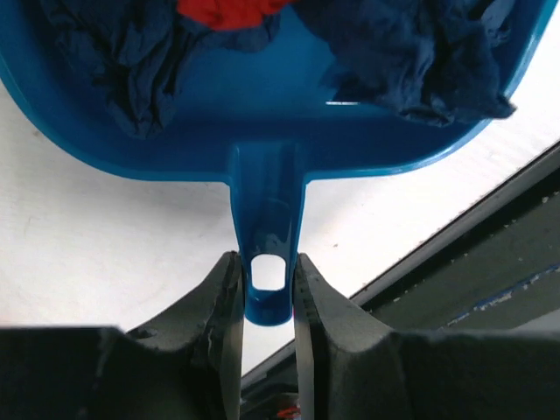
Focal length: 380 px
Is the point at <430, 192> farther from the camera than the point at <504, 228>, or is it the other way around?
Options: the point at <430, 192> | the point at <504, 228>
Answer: the point at <504, 228>
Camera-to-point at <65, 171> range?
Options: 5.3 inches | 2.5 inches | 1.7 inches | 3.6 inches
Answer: 5.3 inches
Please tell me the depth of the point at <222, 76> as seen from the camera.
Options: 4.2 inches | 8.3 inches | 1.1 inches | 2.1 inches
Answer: 4.2 inches
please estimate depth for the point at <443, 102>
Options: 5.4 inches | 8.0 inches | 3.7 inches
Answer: 3.7 inches
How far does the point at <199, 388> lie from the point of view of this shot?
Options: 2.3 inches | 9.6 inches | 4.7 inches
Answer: 2.3 inches
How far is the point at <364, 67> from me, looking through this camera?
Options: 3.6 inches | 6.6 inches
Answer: 3.6 inches
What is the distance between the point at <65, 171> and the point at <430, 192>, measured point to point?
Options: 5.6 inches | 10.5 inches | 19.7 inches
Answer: 5.6 inches
